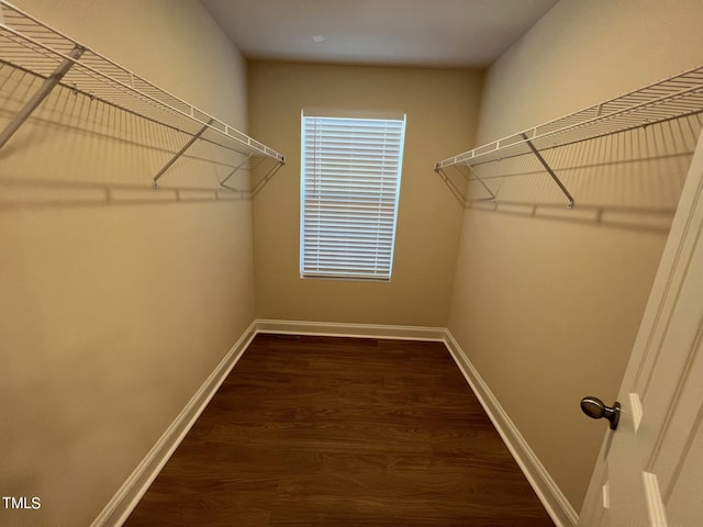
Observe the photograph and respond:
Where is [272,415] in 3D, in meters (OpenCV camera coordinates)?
(-0.51, 0.98, 1.82)

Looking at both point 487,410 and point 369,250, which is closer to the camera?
point 487,410

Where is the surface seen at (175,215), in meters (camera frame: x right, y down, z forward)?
(-0.91, -0.25, 1.47)

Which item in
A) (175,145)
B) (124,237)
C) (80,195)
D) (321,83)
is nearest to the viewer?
(80,195)

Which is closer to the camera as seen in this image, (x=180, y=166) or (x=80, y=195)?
(x=80, y=195)

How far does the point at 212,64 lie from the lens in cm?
175

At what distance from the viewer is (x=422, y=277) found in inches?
108

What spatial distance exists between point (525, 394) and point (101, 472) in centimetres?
201

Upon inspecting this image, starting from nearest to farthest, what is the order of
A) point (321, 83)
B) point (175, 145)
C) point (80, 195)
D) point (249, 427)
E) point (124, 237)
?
point (80, 195)
point (124, 237)
point (175, 145)
point (249, 427)
point (321, 83)

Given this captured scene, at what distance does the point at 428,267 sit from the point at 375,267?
1.69 feet

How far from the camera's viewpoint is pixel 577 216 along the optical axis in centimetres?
125

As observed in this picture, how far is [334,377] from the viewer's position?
223 cm

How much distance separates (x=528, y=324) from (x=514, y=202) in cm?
74

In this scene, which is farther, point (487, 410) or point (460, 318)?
point (460, 318)

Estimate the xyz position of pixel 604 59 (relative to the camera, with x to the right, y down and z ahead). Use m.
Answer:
(1.03, -0.83, 1.15)

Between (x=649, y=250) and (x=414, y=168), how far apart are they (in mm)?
1809

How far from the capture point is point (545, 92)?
151 cm

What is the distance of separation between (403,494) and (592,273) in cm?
133

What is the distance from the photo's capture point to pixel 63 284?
0.92 m

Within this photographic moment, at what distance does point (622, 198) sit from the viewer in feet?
3.40

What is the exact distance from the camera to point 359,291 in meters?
2.79

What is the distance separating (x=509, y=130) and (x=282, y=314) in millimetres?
2433

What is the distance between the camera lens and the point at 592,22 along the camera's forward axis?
1.22 m
